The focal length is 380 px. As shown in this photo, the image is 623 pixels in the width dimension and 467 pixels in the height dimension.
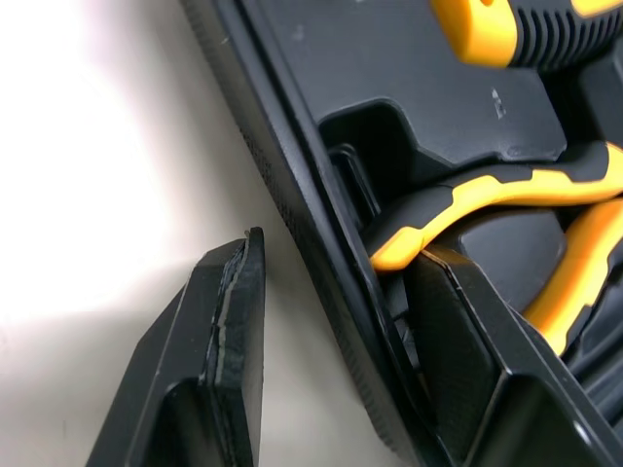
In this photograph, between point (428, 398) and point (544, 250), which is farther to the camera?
point (544, 250)

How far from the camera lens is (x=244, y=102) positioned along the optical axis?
0.078m

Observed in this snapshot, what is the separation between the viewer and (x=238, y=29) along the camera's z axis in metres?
0.070

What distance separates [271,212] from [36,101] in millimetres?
63

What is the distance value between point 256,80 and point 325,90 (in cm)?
1.6

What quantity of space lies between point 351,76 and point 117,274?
0.071m

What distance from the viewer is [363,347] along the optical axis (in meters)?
0.074

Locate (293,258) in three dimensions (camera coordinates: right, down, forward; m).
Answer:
(-0.005, 0.007, 0.102)

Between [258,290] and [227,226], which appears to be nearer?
[258,290]

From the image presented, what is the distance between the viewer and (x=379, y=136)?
0.304ft

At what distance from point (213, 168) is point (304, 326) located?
0.047 meters

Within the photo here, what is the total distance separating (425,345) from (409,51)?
6.9cm

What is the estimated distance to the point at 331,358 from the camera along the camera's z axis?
0.101 meters

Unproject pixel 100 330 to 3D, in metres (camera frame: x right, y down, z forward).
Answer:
(-0.048, 0.023, 0.086)

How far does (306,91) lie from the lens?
76mm

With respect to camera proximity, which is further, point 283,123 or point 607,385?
point 607,385

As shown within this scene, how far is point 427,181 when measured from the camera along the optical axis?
0.092 meters

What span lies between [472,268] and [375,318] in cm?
2.1

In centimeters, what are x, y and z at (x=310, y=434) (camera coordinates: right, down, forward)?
(-0.1, 5.0, 9.4)

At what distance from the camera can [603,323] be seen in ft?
0.335

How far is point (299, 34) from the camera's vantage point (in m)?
0.077
